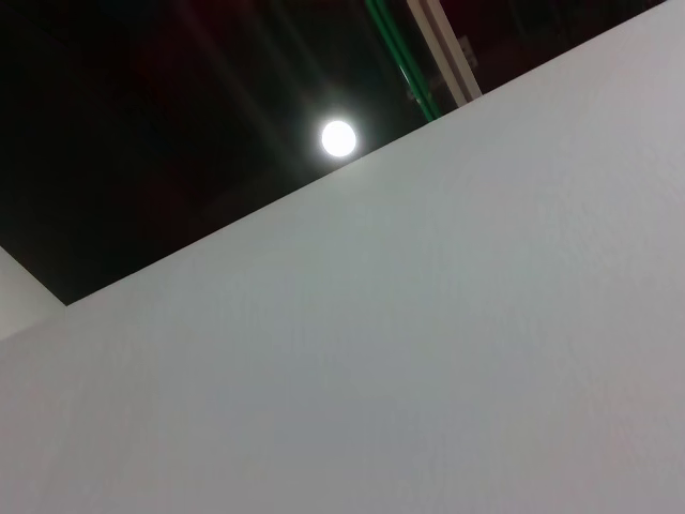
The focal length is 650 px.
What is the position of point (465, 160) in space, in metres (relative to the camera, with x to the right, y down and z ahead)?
(0.169, -0.144, 0.948)

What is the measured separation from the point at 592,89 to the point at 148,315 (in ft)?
2.562

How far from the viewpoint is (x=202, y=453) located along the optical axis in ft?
2.511

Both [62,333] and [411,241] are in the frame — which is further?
[62,333]

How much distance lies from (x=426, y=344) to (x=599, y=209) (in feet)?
0.807

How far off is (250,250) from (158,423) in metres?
0.336

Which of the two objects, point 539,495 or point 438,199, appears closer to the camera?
point 539,495

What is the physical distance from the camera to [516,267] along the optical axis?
2.382 ft

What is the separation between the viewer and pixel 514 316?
67.3 centimetres

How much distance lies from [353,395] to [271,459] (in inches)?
4.38

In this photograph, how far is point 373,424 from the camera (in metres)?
0.661

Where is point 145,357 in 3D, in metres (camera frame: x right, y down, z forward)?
(-0.314, 0.151, 1.000)

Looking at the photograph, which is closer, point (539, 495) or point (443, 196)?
point (539, 495)

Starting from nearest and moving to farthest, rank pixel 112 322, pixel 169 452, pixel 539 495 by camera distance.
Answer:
pixel 539 495
pixel 169 452
pixel 112 322

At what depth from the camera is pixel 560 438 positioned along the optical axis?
547 millimetres

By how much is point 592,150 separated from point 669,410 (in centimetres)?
39.3

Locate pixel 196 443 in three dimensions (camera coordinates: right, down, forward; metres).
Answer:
(-0.184, 0.223, 0.783)

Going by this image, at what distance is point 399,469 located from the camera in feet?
1.984

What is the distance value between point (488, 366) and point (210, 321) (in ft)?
1.588

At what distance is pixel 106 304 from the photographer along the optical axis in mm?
1216

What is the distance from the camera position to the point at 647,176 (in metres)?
0.730

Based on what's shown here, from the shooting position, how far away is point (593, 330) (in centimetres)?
61.0

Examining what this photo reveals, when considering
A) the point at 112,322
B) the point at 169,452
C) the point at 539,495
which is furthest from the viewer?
the point at 112,322
